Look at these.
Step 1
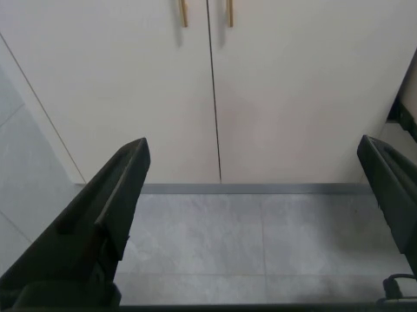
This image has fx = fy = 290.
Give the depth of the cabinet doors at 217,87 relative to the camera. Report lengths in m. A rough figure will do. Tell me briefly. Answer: 0.62 m or so.
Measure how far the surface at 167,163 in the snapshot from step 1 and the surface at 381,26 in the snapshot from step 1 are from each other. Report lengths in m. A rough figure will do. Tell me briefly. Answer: roughly 0.59 m
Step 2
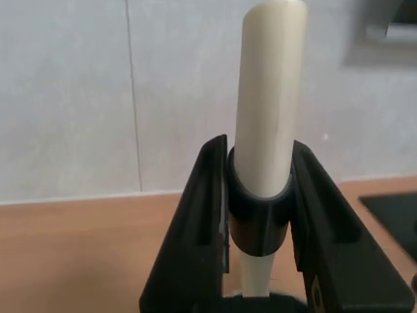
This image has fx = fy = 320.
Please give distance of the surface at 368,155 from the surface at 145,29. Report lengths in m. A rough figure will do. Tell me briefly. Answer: I'd say 0.64 m.
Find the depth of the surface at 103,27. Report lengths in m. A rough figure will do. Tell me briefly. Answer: The depth is 0.55 m.
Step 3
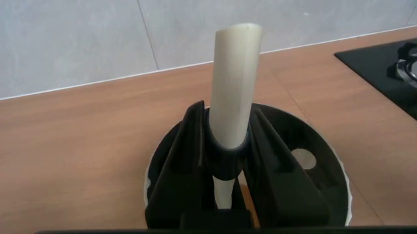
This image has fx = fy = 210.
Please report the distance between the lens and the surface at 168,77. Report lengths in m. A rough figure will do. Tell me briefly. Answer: Estimated at 0.60 m.
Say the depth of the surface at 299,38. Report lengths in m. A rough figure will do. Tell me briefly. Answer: I'd estimate 0.67 m.
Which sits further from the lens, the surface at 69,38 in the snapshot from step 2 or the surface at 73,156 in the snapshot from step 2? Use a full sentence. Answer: The surface at 73,156 in the snapshot from step 2 is deeper.
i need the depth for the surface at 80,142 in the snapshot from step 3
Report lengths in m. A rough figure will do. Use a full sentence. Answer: The camera is 0.45 m from the surface at 80,142 in the snapshot from step 3.
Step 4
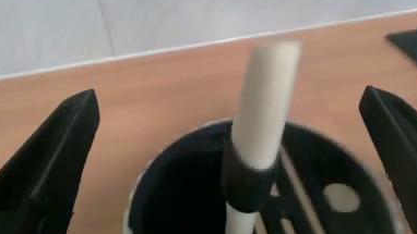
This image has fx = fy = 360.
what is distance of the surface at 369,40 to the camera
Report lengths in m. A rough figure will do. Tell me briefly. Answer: The camera is 0.70 m from the surface at 369,40.
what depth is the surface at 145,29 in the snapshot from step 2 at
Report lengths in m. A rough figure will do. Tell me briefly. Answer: That's 0.56 m.
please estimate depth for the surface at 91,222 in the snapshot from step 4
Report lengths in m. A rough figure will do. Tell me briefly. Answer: I'd say 0.40 m.
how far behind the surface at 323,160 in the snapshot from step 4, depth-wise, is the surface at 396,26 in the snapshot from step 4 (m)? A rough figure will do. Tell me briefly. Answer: Just about 0.53 m.
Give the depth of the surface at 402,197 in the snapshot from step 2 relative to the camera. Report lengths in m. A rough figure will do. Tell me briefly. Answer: Approximately 0.76 m.
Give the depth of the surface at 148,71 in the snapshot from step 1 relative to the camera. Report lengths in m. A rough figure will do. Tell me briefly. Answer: I'd estimate 0.60 m.
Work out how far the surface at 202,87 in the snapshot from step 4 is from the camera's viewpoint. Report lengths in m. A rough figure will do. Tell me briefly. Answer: It's roughly 0.58 m from the lens.
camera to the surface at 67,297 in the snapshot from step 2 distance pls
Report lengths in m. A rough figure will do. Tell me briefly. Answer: Roughly 0.48 m.
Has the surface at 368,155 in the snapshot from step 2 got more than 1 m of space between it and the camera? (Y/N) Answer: N
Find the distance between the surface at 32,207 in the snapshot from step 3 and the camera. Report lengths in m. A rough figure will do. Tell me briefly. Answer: I'd say 0.35 m.
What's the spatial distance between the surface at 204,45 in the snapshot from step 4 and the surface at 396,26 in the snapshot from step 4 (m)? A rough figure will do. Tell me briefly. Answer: About 0.40 m apart.
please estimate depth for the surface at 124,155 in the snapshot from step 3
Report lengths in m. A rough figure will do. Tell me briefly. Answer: 0.41 m from the camera.
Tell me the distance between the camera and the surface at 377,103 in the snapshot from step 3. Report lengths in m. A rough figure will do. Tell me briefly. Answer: It's roughly 0.48 m from the lens.
